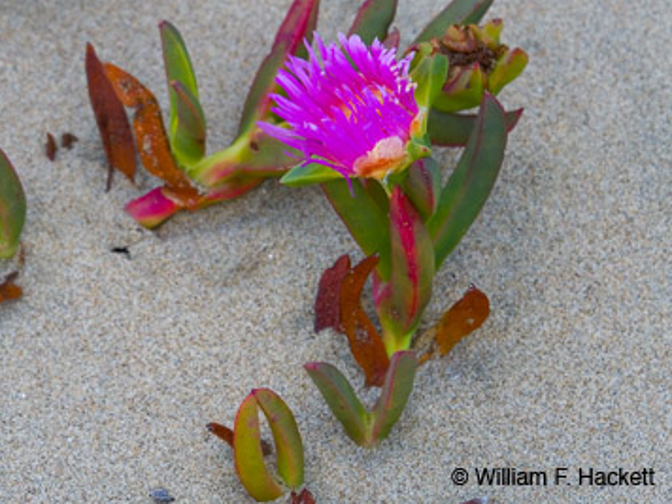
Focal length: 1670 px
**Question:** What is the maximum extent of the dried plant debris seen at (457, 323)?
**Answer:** 0.030 m.

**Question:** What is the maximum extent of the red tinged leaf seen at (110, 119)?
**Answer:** 0.048 m.

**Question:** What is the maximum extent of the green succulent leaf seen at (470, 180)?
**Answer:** 0.054 m.

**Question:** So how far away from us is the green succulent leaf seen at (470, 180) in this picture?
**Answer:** 0.516 m.

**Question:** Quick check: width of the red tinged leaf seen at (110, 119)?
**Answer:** 0.010 m.

